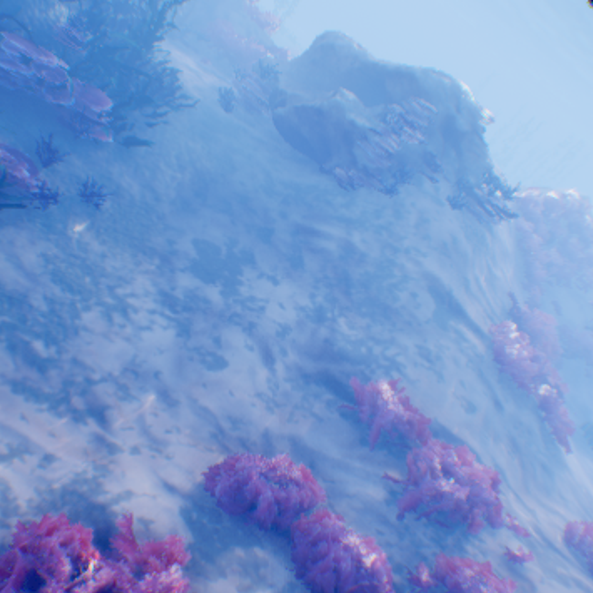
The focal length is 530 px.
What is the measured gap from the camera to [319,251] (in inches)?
470

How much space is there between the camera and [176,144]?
39.5ft

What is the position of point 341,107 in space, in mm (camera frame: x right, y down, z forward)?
(1159, -4956, 13854)

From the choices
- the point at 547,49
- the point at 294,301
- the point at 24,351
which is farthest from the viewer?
the point at 547,49

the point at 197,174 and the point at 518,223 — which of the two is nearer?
the point at 197,174

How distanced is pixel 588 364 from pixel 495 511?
13212 millimetres

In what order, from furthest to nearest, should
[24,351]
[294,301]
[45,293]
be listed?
1. [294,301]
2. [45,293]
3. [24,351]

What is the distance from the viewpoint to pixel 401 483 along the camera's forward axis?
8.83m

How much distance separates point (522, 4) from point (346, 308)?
4112cm

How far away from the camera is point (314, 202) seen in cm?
1281

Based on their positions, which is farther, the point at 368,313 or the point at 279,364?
the point at 368,313

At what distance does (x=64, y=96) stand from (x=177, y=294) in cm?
439

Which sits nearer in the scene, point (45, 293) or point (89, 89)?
point (45, 293)

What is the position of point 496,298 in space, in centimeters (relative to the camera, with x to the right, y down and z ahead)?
(562, 2, 1530)

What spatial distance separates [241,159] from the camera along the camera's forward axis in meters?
13.2

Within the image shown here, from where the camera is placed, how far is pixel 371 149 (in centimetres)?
1364

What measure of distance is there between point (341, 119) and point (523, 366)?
7.54m

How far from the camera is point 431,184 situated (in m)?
14.7

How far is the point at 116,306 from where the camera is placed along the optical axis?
8687 millimetres

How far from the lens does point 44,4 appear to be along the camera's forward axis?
10.1 meters

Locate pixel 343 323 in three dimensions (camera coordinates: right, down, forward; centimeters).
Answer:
(94, 53, 1109)

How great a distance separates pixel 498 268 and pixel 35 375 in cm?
1310

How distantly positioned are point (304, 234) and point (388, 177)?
3326mm
